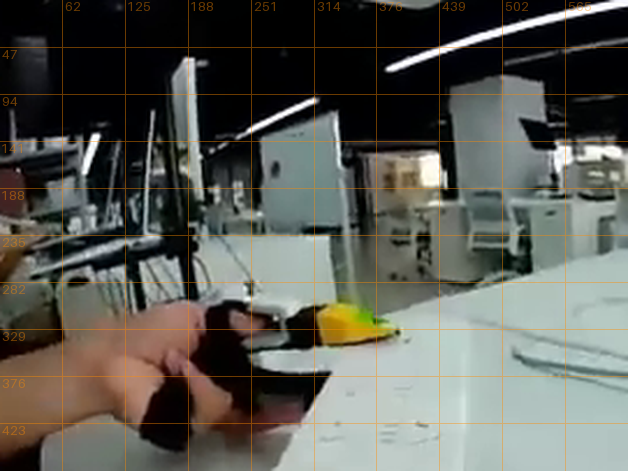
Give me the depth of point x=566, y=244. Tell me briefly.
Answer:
By my estimate, point x=566, y=244 is 3.22 meters from the camera.
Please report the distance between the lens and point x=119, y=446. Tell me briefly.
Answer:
Looking through the camera, point x=119, y=446 is about 0.36 meters away.
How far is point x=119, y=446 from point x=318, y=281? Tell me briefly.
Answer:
distance from point x=119, y=446 to point x=318, y=281 is roughly 1.82 meters
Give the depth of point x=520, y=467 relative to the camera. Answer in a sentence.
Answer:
The estimated depth of point x=520, y=467 from the camera is 0.25 meters.
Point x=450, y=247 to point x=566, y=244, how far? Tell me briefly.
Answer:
The Euclidean distance from point x=450, y=247 to point x=566, y=244 measures 1.22 meters.
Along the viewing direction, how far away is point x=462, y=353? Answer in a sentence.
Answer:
The estimated depth of point x=462, y=353 from the camera is 0.26 meters.
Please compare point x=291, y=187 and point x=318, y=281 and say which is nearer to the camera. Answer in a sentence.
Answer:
In the comparison between point x=291, y=187 and point x=318, y=281, the closer to the camera is point x=318, y=281.
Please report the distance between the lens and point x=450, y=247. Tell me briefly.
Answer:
The photo places point x=450, y=247 at a depth of 4.28 meters.
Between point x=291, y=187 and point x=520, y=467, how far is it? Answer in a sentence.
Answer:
Measured point to point, point x=520, y=467 and point x=291, y=187 are 2.69 meters apart.
